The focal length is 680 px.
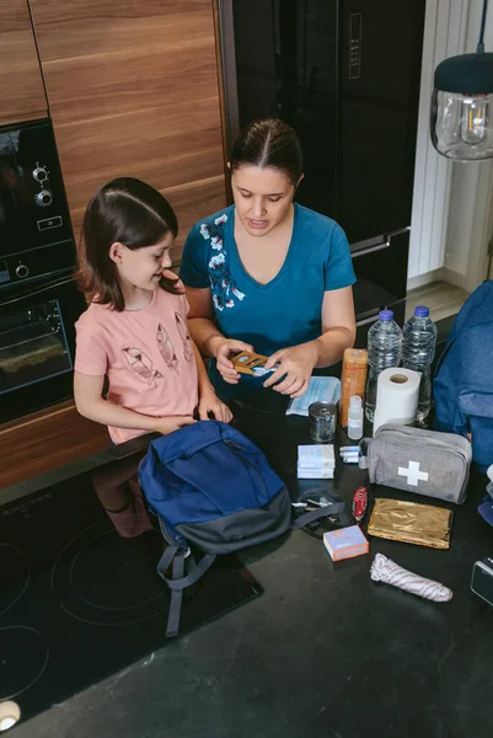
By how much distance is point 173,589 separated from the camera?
1.09 metres

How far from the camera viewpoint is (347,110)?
2.70m

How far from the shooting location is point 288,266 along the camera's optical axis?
5.56 ft

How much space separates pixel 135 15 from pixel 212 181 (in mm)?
631

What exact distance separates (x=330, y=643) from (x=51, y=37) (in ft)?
6.23

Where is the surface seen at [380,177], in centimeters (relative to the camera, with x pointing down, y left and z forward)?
(-82, -58, 292)

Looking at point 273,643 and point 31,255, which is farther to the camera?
point 31,255

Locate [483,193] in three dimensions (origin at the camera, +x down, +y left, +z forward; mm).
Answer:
(-955, -1294, 3697)

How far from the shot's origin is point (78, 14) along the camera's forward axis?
81.8 inches

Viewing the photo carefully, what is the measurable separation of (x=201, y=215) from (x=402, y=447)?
1639mm

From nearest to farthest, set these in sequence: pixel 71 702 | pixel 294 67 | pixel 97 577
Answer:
pixel 71 702 → pixel 97 577 → pixel 294 67

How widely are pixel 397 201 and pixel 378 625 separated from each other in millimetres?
2366

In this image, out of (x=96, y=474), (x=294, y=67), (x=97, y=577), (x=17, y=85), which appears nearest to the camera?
(x=97, y=577)

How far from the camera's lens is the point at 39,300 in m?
2.35

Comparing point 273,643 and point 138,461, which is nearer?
point 273,643

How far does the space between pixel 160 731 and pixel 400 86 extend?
2.62 metres

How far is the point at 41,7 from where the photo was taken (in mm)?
2006

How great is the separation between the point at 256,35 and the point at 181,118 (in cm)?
42

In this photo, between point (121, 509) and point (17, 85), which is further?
point (17, 85)

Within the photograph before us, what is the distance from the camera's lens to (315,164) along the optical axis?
2.76 meters

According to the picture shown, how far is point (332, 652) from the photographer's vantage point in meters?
0.99

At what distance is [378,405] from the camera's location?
136 centimetres

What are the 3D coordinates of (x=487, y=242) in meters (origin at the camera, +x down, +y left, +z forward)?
(-0.71, -1.35, 3.80)
